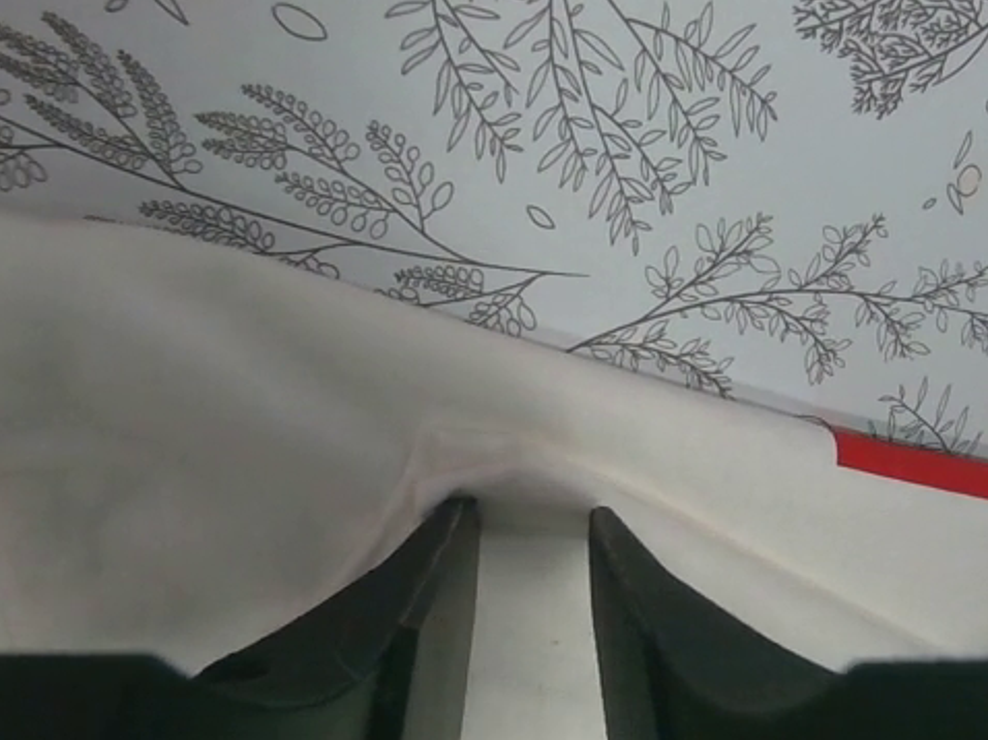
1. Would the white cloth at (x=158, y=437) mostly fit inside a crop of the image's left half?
yes
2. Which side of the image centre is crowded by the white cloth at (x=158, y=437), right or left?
left
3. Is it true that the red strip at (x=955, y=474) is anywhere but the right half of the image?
no
